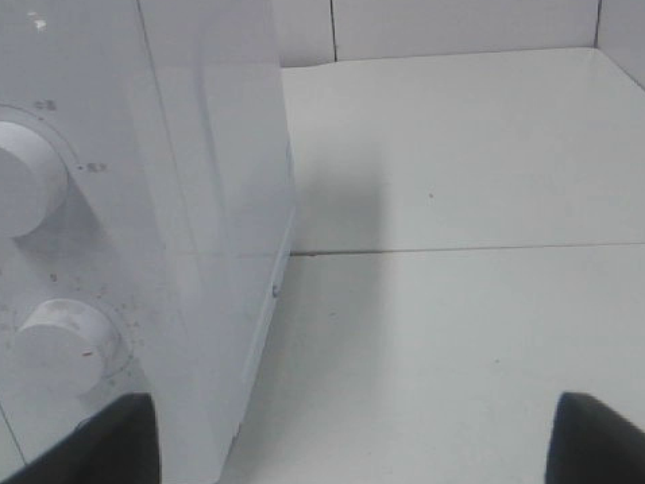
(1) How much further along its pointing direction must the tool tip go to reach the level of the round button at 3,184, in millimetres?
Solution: The round button at 3,184: 125 millimeters.
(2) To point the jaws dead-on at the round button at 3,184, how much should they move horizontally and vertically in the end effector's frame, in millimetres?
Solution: Translate 114 millimeters to the left and 17 millimeters up.
